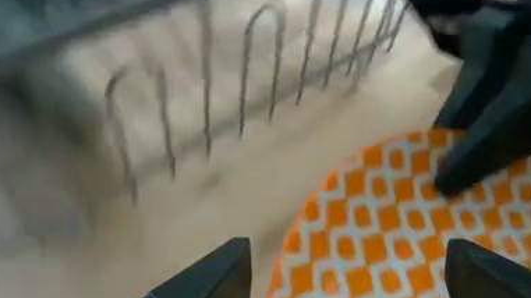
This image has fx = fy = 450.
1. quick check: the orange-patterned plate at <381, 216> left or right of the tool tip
right
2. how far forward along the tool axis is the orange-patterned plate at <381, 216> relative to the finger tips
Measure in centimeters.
7.8 centimeters
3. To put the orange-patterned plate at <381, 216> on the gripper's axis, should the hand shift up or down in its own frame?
down
